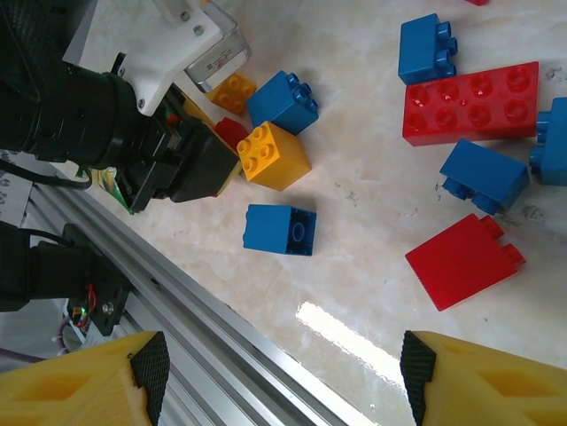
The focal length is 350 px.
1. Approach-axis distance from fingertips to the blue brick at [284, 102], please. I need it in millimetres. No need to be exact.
184
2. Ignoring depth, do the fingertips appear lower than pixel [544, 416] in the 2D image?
No.
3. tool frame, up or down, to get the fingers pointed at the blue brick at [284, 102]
up
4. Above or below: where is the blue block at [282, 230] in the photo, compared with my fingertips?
Above.
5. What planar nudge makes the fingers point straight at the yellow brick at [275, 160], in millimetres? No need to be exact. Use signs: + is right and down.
[-6, -5]
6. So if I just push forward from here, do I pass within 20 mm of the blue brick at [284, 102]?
No.
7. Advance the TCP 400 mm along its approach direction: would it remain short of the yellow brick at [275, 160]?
No.
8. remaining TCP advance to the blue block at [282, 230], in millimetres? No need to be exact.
133
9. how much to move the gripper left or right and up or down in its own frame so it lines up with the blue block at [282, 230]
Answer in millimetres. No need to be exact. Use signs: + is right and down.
[-1, 35]
